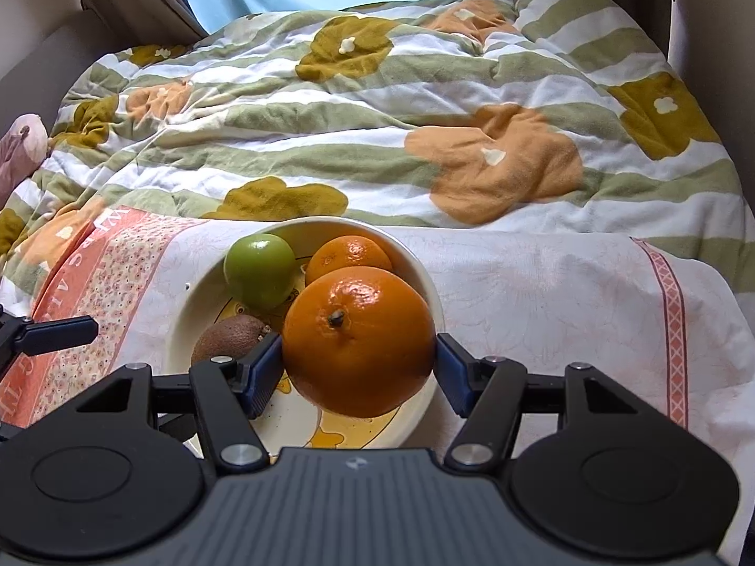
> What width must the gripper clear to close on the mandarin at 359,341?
52 mm
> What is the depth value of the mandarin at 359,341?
119 mm
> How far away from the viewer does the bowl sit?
239 mm
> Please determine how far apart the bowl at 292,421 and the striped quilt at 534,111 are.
605 mm
